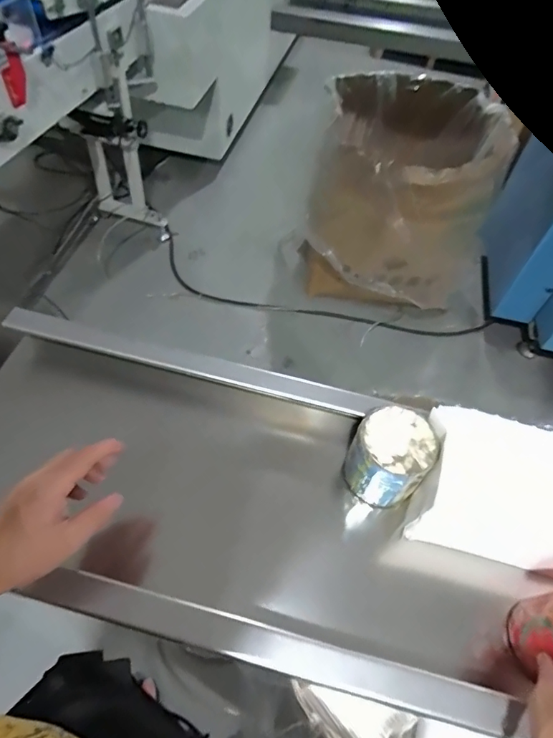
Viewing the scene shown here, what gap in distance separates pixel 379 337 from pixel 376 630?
1359 mm

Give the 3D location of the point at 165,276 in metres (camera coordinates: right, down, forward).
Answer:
(-0.476, -0.396, 1.925)

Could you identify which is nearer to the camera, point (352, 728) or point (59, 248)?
point (352, 728)

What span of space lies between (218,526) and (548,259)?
1.507m

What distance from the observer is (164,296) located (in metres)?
1.854

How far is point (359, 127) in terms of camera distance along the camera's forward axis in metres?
1.783

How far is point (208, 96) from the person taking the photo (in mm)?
2091

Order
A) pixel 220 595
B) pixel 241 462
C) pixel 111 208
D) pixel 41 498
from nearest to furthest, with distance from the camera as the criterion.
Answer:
1. pixel 41 498
2. pixel 220 595
3. pixel 241 462
4. pixel 111 208

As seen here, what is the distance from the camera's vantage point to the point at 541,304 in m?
1.690

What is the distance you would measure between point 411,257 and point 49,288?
1454 mm

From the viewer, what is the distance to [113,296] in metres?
1.889

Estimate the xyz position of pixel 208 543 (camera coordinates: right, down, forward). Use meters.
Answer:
(-0.090, 0.228, 0.590)

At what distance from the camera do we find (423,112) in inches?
69.11

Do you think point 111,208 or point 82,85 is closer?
point 82,85

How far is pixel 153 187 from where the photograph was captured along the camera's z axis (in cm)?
266.0

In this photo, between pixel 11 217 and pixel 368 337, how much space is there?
5.098ft

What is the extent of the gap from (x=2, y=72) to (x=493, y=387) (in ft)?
6.017

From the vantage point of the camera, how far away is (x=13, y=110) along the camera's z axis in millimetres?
1207

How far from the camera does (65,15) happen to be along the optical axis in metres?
1.301

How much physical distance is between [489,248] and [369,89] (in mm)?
876

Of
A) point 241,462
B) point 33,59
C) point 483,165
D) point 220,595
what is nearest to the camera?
point 220,595

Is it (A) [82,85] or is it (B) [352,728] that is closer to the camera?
(B) [352,728]

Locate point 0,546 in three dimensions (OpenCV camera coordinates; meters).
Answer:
(-0.205, 0.132, 0.335)
